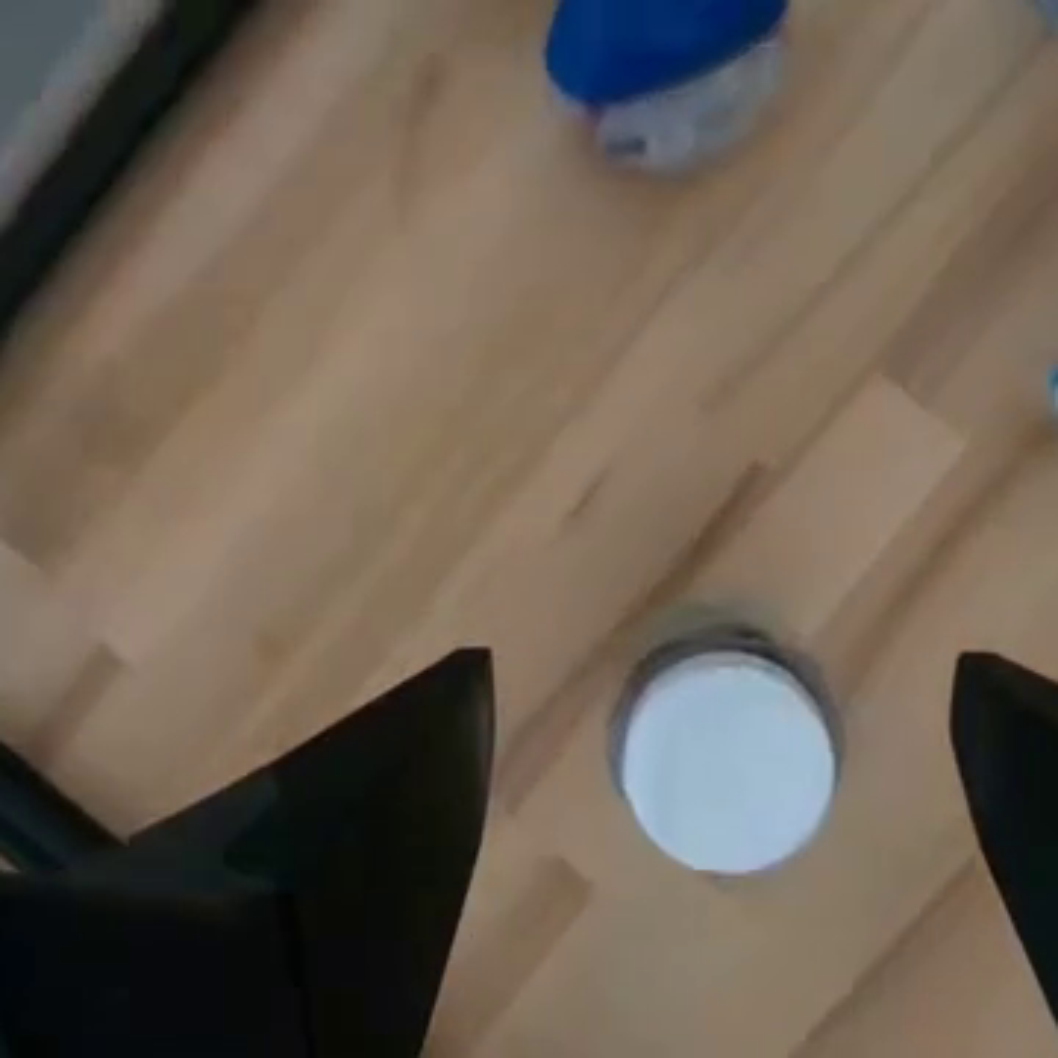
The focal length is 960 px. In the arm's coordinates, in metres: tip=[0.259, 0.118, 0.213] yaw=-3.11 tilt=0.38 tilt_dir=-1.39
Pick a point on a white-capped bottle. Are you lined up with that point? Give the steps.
White-capped bottle: pixel (730, 756)
Where the gripper would land: (722, 610)
Gap right in the picture ~ 0.001 m
Gap up in the picture ~ -0.028 m
Picture right, in the arm's axes = (cos(yaw), sin(yaw)) = (cos(-3.11), sin(-3.11)) = (-1.000, -0.032)
Picture up, in the arm's axes = (-sin(yaw), cos(yaw)) = (0.032, -1.000)
Move = gap right * picture right + gap up * picture up = 0.001 * (-1.000, -0.032) + (-0.028) * (0.032, -1.000) = (-0.002, 0.028) m
Target = tip + move = (0.259, 0.118) + (-0.002, 0.028) = (0.257, 0.146) m
Distance to move = sqrt((-0.002)**2 + 0.028**2) = 0.028 m
Lined up (within 0.02 m)? 0.028 >= 0.02, so no
